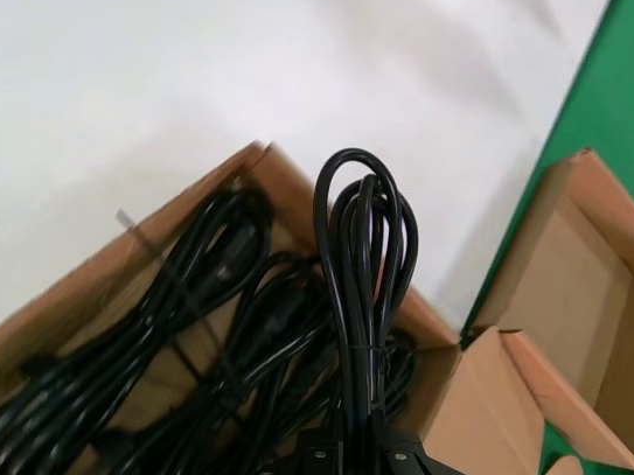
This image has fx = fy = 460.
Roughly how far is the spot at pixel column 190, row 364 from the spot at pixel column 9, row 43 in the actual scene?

From the spot at pixel column 190, row 364 to the spot at pixel column 9, row 43 it is 21.0 centimeters.

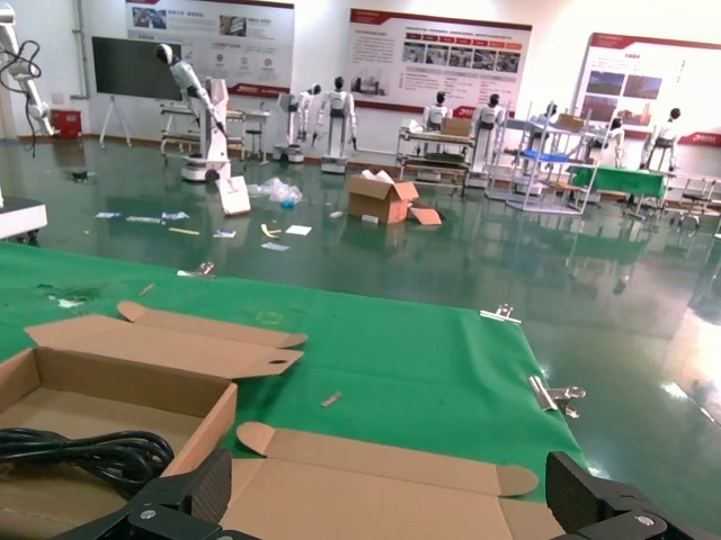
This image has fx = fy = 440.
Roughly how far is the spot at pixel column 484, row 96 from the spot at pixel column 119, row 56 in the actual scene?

From the spot at pixel column 484, row 96 to the spot at pixel column 119, row 56 it is 533.3 centimeters.

